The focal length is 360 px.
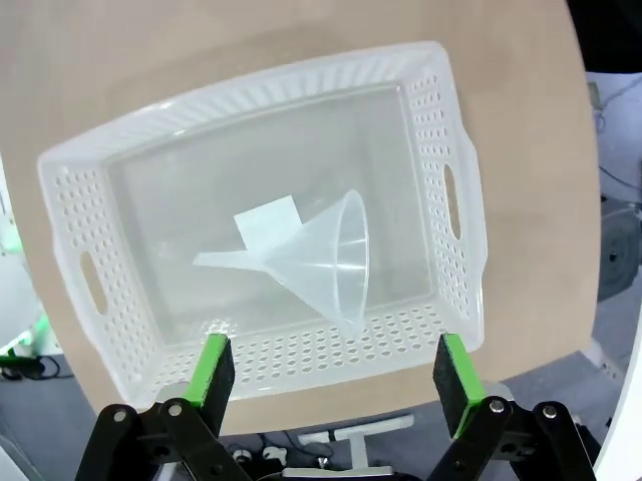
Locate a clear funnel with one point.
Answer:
(311, 267)

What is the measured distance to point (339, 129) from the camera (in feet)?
0.922

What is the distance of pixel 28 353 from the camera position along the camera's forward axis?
1.493 ft

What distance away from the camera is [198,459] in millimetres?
76

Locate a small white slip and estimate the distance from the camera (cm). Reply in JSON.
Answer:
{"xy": [268, 221], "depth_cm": 29.9}

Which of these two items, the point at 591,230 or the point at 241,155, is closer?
the point at 241,155

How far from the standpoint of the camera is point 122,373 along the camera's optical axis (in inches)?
9.97

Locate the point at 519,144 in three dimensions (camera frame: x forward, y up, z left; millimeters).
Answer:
(286, 91, -176)

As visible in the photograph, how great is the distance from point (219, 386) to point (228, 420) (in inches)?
10.86

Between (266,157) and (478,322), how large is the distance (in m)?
0.207

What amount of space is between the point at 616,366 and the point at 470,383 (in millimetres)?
720

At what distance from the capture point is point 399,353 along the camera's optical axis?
0.263m

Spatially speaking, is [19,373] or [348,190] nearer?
[348,190]

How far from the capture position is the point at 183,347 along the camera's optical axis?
0.326m

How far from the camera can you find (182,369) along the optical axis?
29.6 centimetres

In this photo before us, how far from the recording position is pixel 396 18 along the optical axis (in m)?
0.258

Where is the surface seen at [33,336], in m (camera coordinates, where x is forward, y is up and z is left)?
(0.445, -0.146, 0.468)

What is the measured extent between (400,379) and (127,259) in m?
0.286

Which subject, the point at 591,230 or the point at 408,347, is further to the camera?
the point at 591,230
